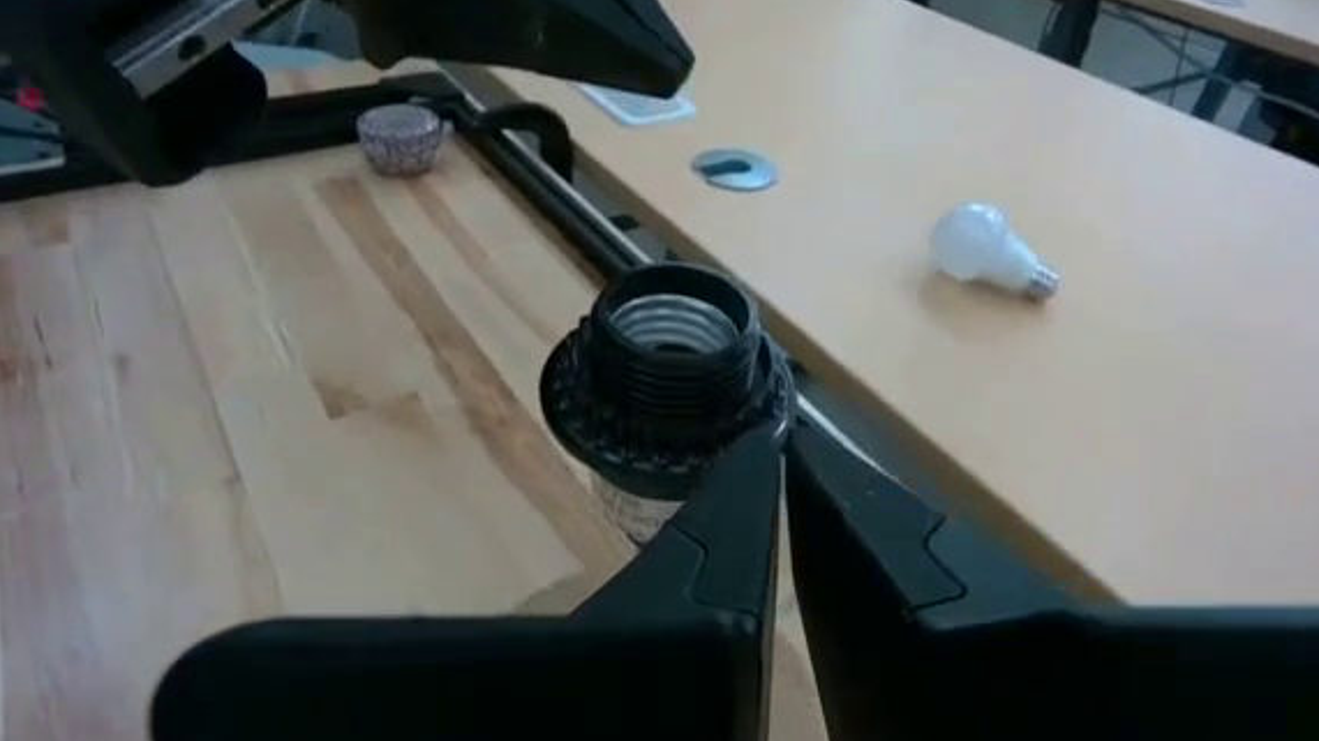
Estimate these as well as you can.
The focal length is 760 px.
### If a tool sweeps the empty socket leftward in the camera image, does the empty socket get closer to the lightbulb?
no

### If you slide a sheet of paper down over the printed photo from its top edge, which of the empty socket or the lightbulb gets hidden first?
the lightbulb

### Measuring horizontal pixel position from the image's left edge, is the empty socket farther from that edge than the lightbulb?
no

